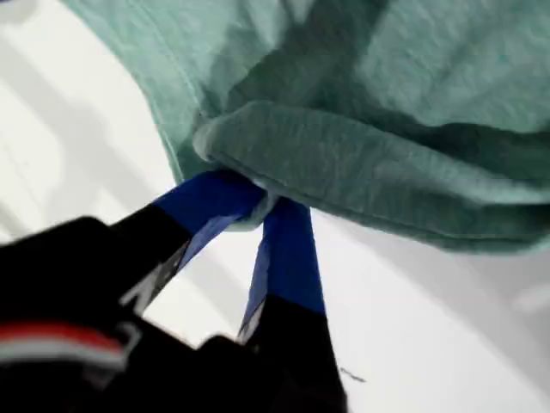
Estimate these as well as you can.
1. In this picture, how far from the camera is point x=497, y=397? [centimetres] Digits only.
16.1
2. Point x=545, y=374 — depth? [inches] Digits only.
5.6
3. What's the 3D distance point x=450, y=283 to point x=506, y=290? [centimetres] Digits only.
1.7
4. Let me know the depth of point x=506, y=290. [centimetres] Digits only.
13.2
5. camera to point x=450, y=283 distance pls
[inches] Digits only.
5.6
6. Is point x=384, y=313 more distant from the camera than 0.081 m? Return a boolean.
true
